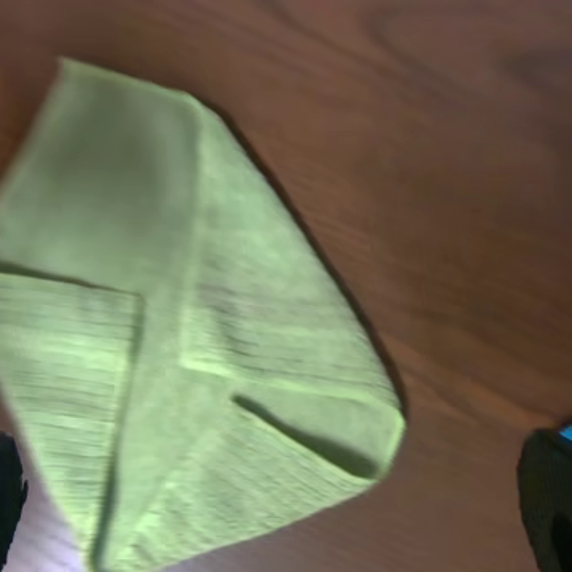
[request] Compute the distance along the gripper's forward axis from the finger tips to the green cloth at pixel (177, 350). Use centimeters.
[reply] 20.5 cm
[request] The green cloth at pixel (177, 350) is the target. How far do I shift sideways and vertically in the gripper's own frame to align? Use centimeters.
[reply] left: 5.5 cm, down: 10.1 cm
